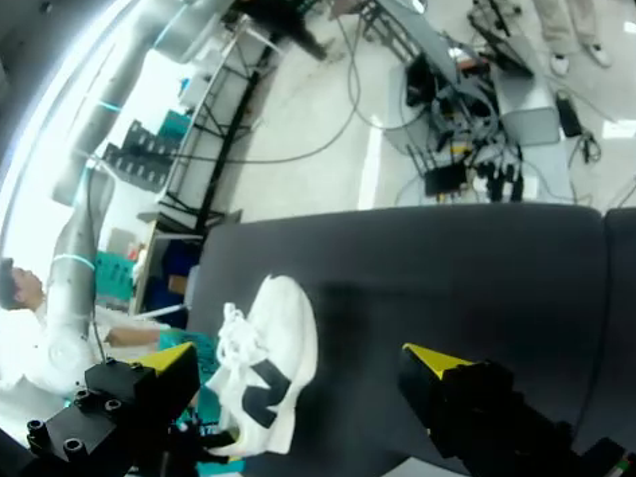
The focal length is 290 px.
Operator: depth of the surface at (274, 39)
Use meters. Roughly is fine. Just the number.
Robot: 3.87
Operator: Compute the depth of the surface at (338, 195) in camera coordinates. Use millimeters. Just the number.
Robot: 1787
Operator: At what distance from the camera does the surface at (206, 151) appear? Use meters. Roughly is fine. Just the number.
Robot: 3.26
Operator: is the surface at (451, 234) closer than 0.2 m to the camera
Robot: Nope
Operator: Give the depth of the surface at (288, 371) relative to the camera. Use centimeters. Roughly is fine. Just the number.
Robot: 34
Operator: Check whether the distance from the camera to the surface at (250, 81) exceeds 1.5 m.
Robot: Yep
